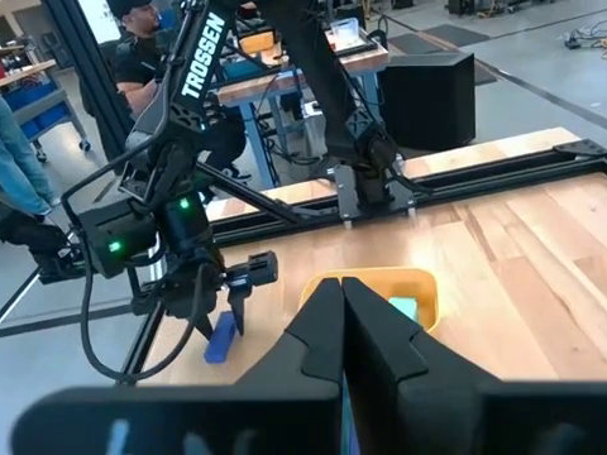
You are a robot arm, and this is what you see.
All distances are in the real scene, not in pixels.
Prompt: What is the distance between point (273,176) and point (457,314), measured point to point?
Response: 167 cm

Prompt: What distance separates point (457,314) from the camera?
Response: 48 cm

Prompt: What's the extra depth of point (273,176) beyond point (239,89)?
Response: 28 cm

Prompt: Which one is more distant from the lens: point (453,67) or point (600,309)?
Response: point (453,67)

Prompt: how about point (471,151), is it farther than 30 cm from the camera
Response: yes

